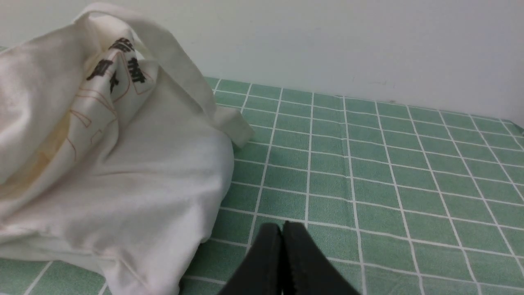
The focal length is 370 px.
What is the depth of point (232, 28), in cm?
51.2
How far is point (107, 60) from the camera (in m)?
0.246
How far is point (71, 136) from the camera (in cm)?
23.4
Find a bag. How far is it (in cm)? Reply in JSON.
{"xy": [123, 172], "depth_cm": 27.5}
